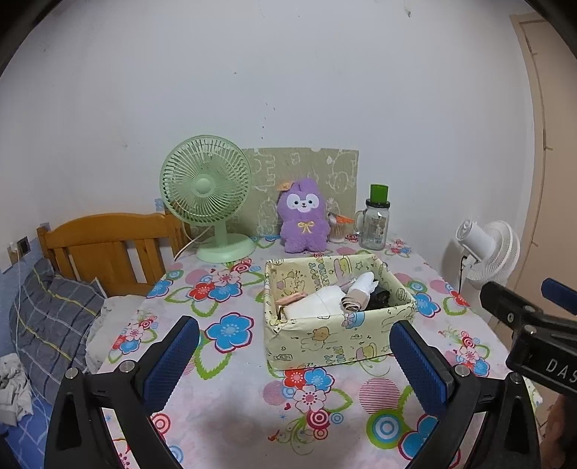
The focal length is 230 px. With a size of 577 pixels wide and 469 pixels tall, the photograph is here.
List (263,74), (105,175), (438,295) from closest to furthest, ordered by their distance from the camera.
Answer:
(438,295), (263,74), (105,175)

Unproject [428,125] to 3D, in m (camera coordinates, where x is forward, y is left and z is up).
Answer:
(0.642, -0.491, 0.401)

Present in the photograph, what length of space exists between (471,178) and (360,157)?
0.52 meters

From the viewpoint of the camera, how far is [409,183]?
716 millimetres

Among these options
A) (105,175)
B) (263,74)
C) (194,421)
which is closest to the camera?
(194,421)

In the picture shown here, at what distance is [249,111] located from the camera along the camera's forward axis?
0.62 metres

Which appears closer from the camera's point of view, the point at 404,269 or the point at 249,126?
the point at 404,269

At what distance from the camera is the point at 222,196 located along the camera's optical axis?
49.2 cm

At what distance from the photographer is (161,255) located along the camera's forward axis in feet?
2.48

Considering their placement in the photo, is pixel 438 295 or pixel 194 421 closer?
pixel 194 421

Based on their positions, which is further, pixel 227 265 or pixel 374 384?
pixel 227 265

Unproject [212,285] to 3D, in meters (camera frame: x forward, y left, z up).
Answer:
(0.480, 0.168, -0.110)

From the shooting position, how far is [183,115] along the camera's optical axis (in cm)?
60.4

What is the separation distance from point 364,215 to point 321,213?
0.12 m

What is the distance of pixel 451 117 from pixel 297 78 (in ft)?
1.93

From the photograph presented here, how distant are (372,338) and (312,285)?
0.15 meters

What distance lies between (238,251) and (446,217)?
792 millimetres

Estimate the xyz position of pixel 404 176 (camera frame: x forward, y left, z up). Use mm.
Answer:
(707, -398, 207)

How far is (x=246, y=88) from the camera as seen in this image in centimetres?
59.2

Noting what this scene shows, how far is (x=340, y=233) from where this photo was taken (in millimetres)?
684

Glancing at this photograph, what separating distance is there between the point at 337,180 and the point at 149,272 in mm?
750

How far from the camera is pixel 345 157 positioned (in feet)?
2.24

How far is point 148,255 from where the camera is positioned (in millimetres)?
728
